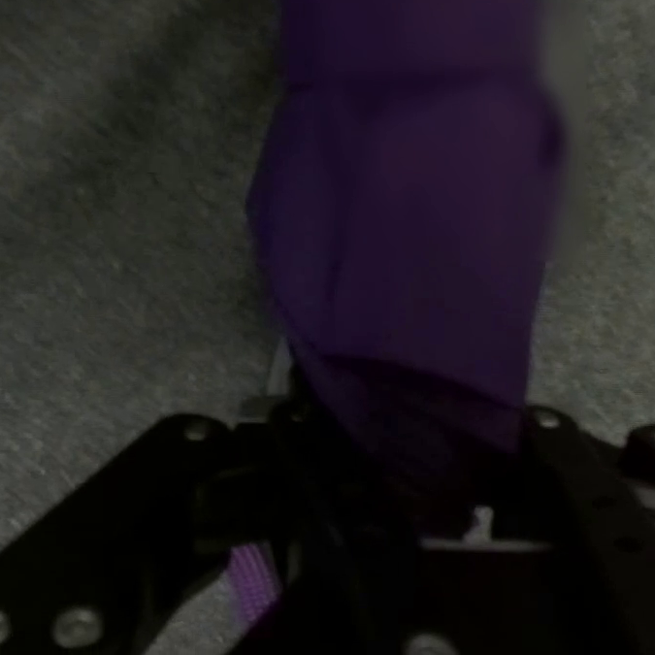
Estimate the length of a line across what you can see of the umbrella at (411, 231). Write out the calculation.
True size ≈ 5.1 cm
Edges: (248, 214), (552, 246)
Size in pixels = √((552 - 248)² + (246 - 214)²) = 306 px
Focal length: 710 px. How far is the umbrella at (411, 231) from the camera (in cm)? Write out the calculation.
Depth = focal length · true size / size in pixels = 710 · 5.1 / 306 = 11.8 cm
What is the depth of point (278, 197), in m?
0.120
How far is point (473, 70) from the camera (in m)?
0.108
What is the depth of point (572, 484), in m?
0.100
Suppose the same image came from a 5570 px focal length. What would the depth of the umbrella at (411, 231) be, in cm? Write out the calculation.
Depth = focal length · true size / size in pixels = 5570 · 5.1 / 306 = 92.8 cm
